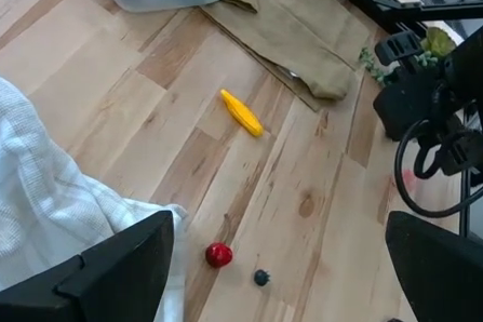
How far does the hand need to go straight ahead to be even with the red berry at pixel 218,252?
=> 17.1 centimeters
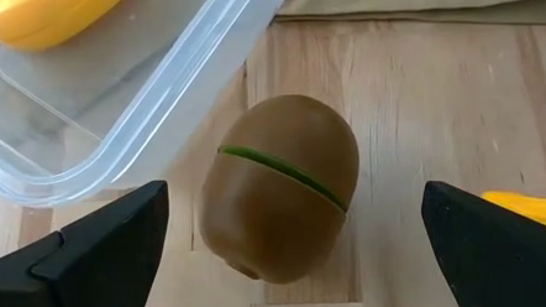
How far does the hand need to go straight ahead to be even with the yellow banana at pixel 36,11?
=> 9.3 centimeters
